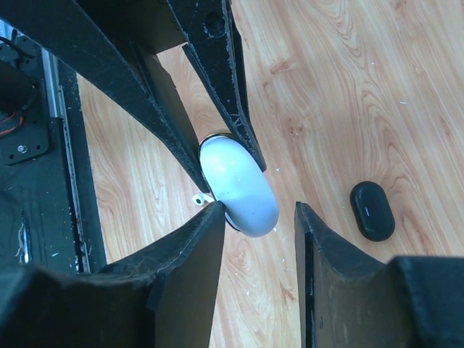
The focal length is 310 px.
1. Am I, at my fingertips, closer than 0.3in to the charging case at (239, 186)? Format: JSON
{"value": false}
